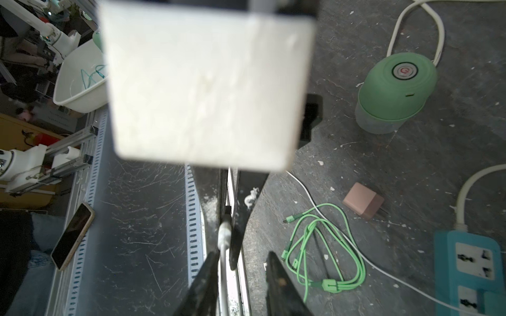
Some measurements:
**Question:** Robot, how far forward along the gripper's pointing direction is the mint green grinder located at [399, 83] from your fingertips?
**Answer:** about 20 cm

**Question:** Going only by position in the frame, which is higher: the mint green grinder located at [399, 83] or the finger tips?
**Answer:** the mint green grinder located at [399, 83]

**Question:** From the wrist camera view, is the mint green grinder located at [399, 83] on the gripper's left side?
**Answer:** no

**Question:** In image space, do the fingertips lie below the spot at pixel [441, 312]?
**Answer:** no

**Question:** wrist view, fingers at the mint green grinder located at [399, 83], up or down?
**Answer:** up

